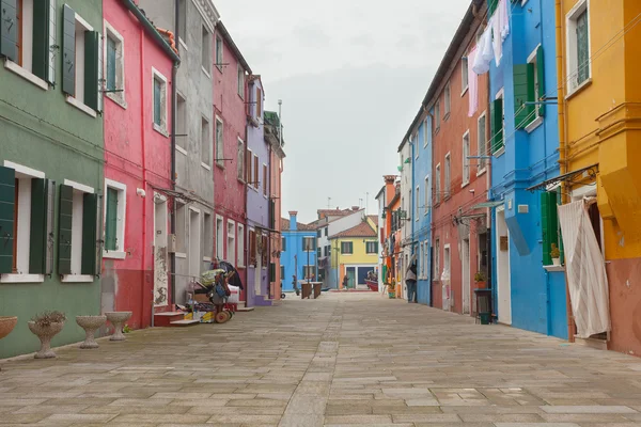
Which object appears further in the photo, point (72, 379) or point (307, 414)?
point (72, 379)

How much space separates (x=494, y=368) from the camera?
906 centimetres

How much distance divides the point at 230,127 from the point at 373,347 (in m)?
14.9

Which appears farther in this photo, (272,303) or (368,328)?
(272,303)

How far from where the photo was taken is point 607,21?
10.5 m

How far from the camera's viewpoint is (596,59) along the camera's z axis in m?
11.1

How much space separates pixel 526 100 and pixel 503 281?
4873 millimetres

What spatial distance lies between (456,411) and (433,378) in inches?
81.3

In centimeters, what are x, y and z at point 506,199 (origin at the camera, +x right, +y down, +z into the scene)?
(382, -30, 1568)

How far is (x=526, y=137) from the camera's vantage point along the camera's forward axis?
15.1 m

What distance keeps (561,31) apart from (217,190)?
43.2ft

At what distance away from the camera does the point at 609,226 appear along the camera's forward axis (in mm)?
11047

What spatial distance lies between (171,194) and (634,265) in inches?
431

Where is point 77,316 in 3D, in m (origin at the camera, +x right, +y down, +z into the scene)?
(-3.73, 1.58, 11.77)

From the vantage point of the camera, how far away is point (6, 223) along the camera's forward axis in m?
9.73

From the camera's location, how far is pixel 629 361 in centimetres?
971

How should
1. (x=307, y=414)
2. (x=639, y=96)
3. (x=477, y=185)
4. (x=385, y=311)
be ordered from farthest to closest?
(x=385, y=311) → (x=477, y=185) → (x=639, y=96) → (x=307, y=414)

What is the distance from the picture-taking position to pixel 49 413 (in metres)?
6.10

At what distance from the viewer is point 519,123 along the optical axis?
1509 centimetres

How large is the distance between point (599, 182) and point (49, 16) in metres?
8.26

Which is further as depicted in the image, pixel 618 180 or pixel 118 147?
pixel 118 147

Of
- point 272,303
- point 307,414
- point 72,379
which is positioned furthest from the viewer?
point 272,303

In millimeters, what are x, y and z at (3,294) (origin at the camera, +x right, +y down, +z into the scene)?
(-4087, 1041, 9883)
